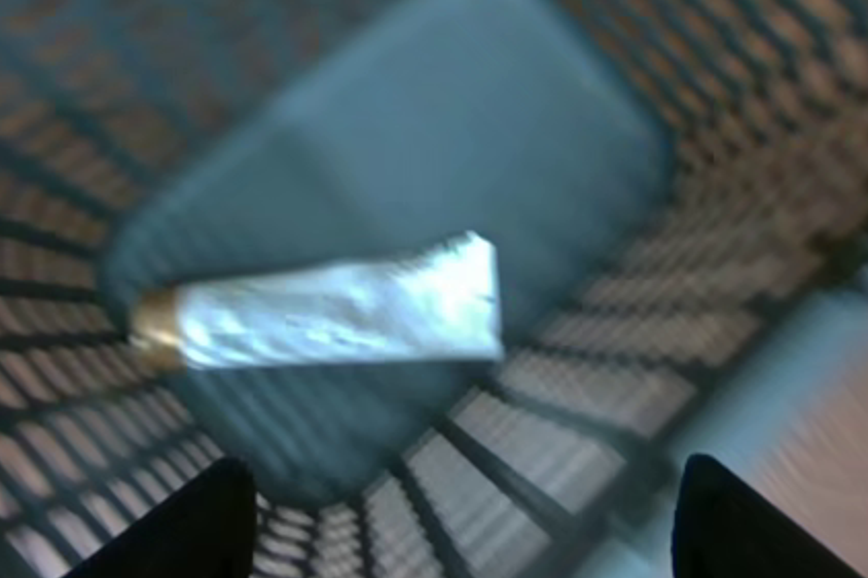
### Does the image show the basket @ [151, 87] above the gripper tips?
yes

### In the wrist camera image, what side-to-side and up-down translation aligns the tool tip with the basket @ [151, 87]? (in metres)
0.140 meters left; 0.006 meters up

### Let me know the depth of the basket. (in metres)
approximately 0.311 meters

